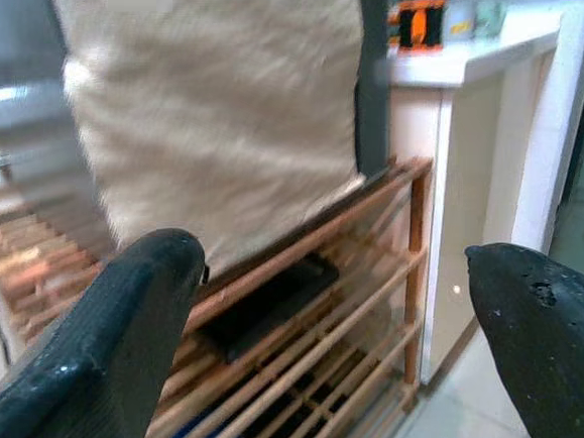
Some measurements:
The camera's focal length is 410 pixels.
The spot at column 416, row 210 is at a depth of 71.8 cm.
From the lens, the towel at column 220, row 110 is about 35.9 cm away.
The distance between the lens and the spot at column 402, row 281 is 73.4 cm.
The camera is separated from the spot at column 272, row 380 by 56.1 cm.
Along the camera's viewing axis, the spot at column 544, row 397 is 7.2 cm out.
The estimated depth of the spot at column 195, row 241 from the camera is 10.0 cm.
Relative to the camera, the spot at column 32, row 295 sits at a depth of 45.7 cm.
